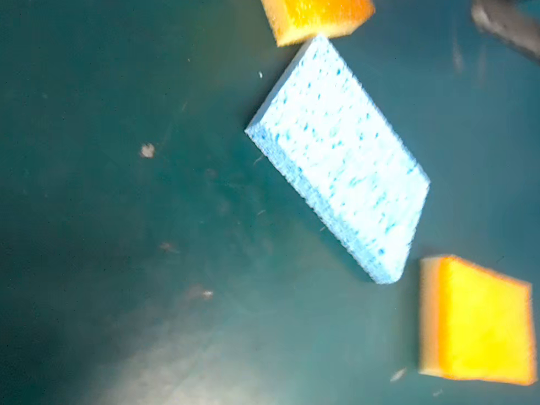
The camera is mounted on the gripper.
Sweeping the orange sponge seen at (477, 326) farther from the light blue sponge seen at (320, 129): fingers go on which side of the orange sponge seen at (477, 326), left or right, in the camera view?
Options: left | right
left
Which direction, left or right, in the image should the light blue sponge seen at (320, 129) be carried to place it onto the orange sponge seen at (477, 326)?
Options: right | left
right
